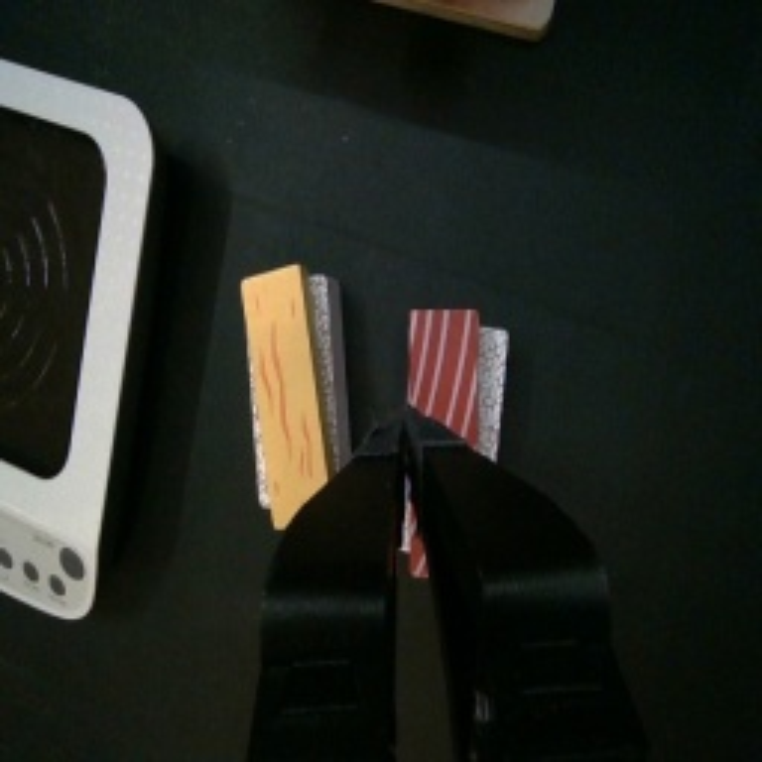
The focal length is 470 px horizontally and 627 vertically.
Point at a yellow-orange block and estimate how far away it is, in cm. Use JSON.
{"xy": [275, 311], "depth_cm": 18.0}
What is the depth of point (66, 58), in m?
0.234
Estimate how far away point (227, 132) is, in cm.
21.5
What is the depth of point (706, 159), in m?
0.171
